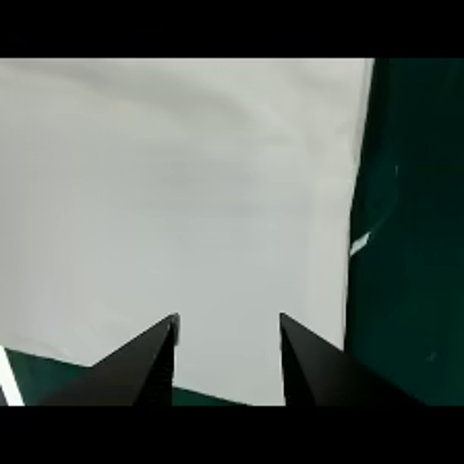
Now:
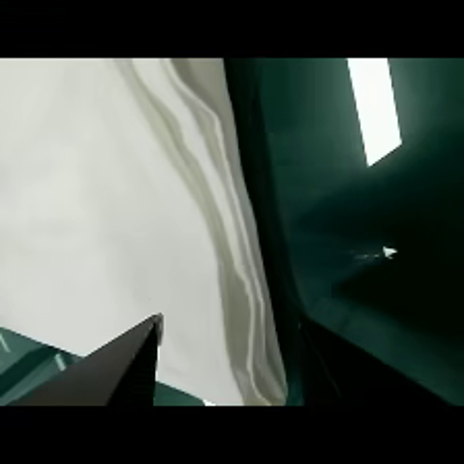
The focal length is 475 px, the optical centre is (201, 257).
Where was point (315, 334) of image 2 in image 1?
on the gripper
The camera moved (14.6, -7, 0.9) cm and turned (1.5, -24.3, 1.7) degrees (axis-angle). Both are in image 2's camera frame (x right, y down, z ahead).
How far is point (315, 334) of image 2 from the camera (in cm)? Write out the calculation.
Match in image 1: it moves with the camera, so can't triangulate
Depth by eye ≈ 14.3 cm
